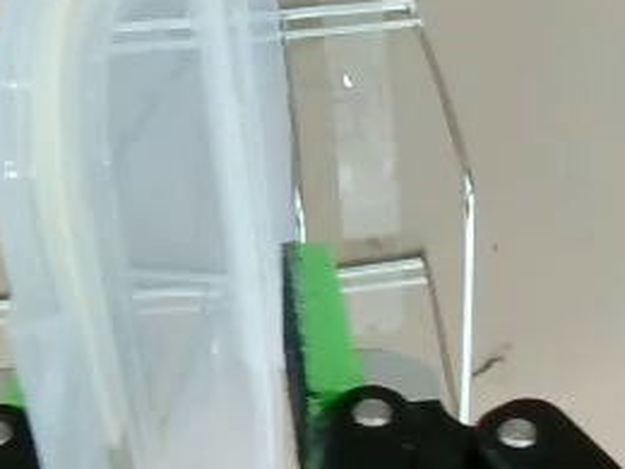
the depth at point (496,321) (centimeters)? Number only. 28.7
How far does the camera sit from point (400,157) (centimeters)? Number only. 26.0
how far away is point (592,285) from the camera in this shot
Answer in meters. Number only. 0.281
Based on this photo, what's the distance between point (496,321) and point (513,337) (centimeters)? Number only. 1.0
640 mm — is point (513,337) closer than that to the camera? yes
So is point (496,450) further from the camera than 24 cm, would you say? no
